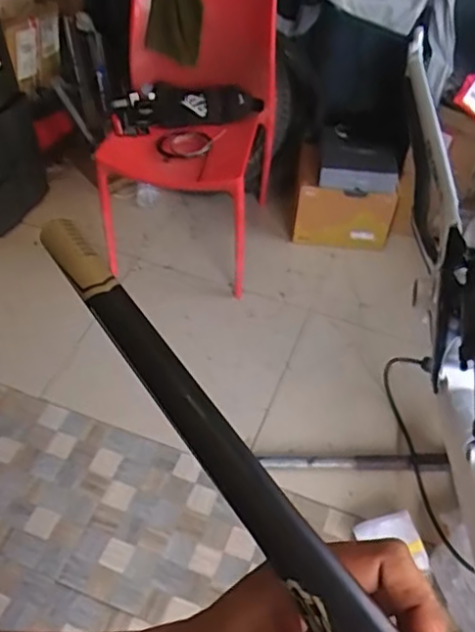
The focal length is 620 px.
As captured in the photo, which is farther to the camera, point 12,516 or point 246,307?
point 246,307

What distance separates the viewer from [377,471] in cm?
155.4

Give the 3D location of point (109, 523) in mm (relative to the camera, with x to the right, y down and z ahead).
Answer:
(-301, 488, 1460)

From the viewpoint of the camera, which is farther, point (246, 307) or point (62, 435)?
point (246, 307)

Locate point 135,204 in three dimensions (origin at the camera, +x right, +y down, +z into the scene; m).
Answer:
(-0.366, -0.399, 2.228)

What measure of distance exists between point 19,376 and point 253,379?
0.72m

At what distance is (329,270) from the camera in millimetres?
2027

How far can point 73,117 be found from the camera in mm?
2100

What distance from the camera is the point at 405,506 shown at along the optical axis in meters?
1.49

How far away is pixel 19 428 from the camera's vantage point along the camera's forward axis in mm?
1652

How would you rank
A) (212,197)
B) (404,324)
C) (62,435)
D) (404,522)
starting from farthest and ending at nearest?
(212,197)
(404,324)
(62,435)
(404,522)

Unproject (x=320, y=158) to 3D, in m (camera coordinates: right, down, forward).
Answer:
(0.281, -0.531, 2.097)

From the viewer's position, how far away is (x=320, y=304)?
197.2cm

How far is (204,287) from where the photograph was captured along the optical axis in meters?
1.93

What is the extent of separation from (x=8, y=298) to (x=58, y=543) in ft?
2.60

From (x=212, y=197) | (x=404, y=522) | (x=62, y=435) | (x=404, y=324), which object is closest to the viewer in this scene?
(x=404, y=522)

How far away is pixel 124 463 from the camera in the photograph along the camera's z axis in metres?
1.60

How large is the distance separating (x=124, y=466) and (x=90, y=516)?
0.541 feet

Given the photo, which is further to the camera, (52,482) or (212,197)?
(212,197)

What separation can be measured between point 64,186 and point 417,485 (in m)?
1.49

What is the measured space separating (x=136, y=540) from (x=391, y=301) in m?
1.00

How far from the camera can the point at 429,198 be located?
933mm

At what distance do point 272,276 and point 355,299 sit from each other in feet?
0.92
